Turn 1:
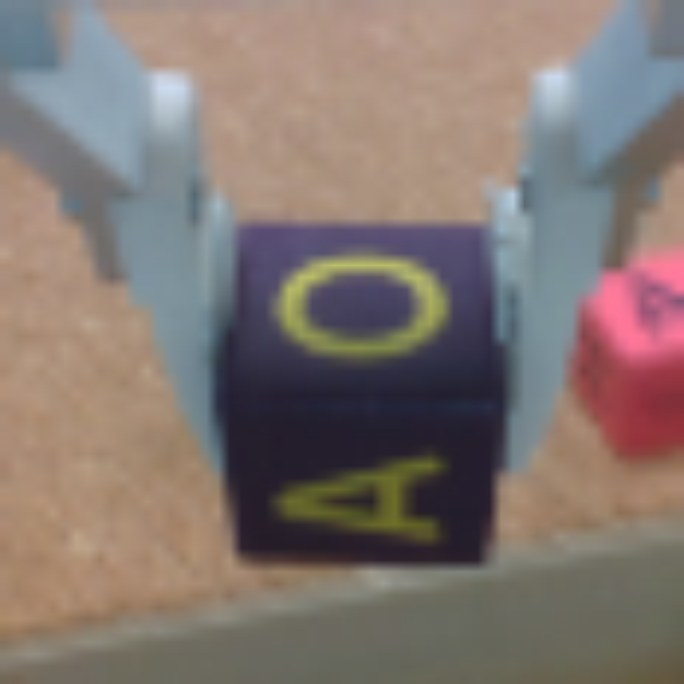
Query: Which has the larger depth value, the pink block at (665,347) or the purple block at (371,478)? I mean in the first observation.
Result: pink block
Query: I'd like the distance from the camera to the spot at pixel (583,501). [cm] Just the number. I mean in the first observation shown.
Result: 31
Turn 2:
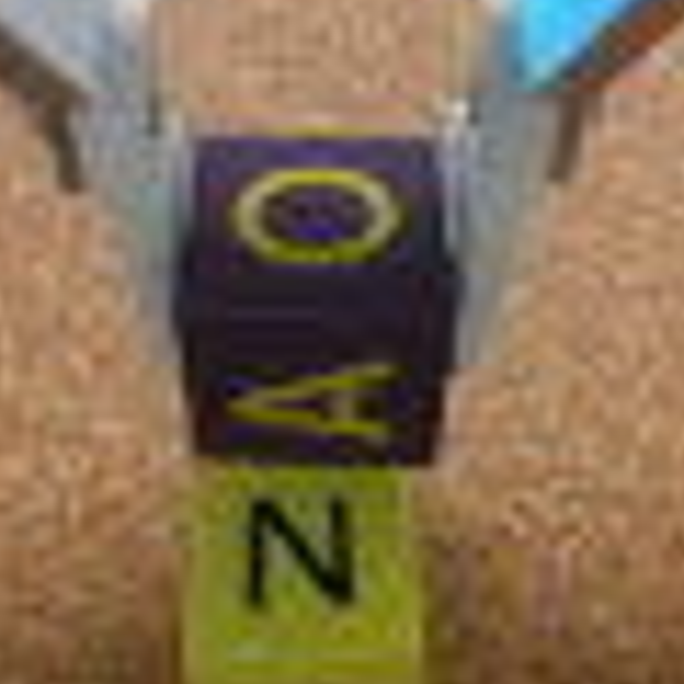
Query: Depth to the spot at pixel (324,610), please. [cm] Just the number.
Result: 18
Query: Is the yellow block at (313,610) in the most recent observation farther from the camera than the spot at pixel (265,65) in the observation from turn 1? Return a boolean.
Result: false
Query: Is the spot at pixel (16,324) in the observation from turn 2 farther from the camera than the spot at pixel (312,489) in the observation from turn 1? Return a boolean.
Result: true
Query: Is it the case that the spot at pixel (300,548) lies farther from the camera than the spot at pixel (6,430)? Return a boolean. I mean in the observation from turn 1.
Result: false
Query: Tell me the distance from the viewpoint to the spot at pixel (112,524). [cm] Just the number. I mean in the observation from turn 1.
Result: 31
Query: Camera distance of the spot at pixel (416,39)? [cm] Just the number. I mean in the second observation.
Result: 33
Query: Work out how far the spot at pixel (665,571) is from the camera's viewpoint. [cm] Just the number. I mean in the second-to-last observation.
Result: 33
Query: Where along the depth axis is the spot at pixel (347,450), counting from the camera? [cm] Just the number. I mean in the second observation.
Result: 20
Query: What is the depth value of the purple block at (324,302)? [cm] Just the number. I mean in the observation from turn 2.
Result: 18
